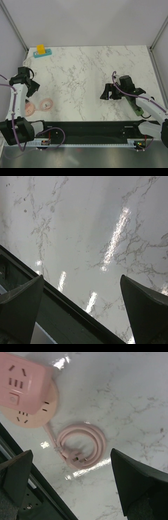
How far apart are the fingertips and the pink socket near (18,383) (centimetres)? Roughly is fine.
10 cm

